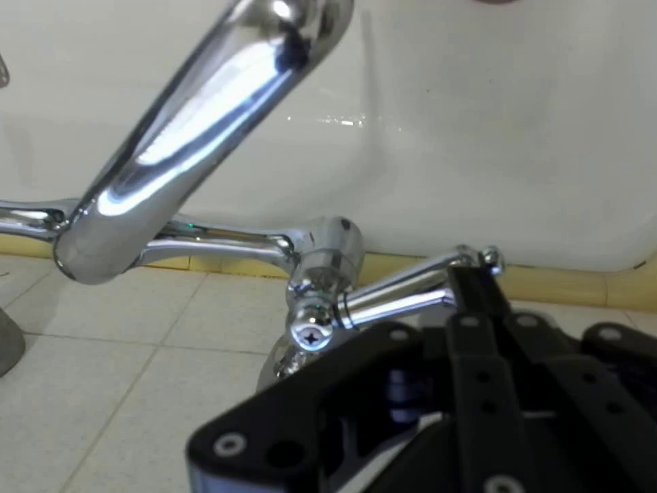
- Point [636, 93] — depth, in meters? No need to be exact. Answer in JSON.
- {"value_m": 0.39}
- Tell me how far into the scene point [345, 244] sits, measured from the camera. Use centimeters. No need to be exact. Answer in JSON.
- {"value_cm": 23}
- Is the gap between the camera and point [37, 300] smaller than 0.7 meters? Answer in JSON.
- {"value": true}
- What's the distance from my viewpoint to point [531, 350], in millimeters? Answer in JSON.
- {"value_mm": 111}
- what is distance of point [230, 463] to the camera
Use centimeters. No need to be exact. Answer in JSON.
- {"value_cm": 8}
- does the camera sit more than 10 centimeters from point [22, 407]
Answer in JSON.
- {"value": true}
